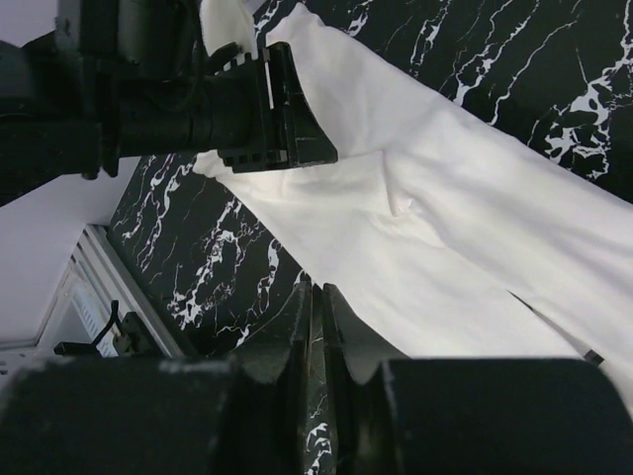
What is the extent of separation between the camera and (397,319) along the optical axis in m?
0.366

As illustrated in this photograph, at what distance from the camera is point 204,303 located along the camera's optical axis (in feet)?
1.681

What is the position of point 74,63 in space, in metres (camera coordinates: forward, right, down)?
(0.211, -0.136, -0.098)

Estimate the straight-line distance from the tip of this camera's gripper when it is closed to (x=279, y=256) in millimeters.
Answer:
306

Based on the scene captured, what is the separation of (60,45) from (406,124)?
28.0cm

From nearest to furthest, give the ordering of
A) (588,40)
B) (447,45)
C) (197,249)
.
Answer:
(588,40) → (447,45) → (197,249)

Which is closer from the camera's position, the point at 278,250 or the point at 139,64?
the point at 139,64

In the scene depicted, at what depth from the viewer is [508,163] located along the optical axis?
1.071 feet

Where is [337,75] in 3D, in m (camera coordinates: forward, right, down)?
(0.424, 0.019, -0.182)

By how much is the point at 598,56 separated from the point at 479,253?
0.584ft

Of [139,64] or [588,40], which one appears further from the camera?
[588,40]

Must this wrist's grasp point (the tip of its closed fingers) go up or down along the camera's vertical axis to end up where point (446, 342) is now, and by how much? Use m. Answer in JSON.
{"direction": "down", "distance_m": 0.070}

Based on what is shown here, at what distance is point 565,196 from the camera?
304 millimetres

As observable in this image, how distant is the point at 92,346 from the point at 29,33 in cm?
40.0

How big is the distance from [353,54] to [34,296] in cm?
70.8

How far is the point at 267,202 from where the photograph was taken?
0.462 meters

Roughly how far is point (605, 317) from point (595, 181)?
10.3cm

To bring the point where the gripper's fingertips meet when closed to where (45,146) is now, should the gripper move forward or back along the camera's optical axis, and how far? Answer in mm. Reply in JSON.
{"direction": "forward", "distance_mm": 61}

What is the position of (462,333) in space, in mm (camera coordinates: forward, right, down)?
(334, 123, 80)

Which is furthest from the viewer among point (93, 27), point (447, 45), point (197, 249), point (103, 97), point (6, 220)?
point (6, 220)

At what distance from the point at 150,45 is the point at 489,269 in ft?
0.969

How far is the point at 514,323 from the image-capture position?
1.029ft

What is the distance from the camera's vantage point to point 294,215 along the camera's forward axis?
440 mm

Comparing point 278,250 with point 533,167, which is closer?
point 533,167

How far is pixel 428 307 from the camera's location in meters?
0.351

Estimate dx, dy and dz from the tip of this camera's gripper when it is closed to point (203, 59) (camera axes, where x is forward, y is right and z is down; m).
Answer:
(0.093, -0.072, -0.134)

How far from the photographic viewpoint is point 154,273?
1.881 ft
